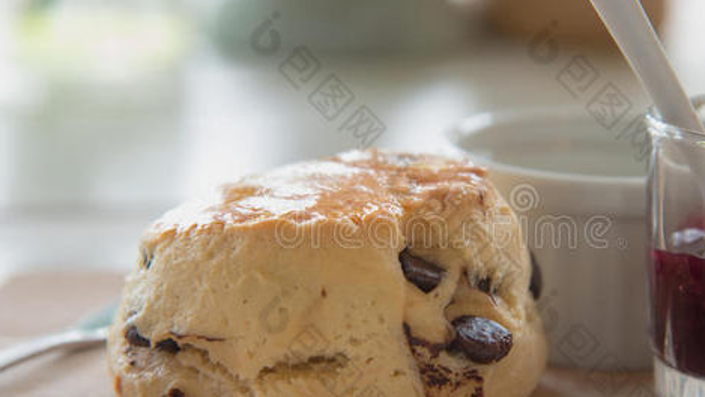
The chocolate chip at 481,339 is at a depth of 26 cm.
As the crow flies, the chocolate chip at 481,339 to the white ceramic ramekin at 577,223 is 4 cm.
From the lens, the white ceramic ramekin at 577,223 is about 30 cm away.
The camera sees the chocolate chip scone at 331,310 at a depth of 26 cm.
In this image, the depth of point 459,298 is roughly 27 cm.
Measured from the camera, the closer of point 593,253 and point 373,330 is point 373,330.
